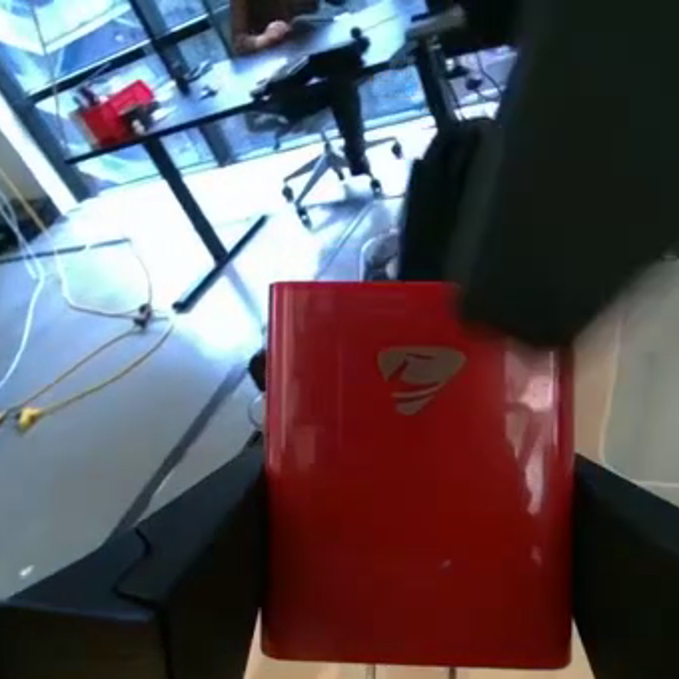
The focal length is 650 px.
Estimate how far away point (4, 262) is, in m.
4.702
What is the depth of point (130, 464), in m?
2.217
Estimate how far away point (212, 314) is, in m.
2.851
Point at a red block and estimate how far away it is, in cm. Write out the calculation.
Position in the image: (424, 480)
Edges: (414, 663), (422, 280)
Span in the image = √((422 - 414)² + (663 - 280)²) = 383 px
True span ≈ 5.5 cm
Depth = focal length × true span / span in the image = 650 × 5.5 / 383 = 9.3 cm
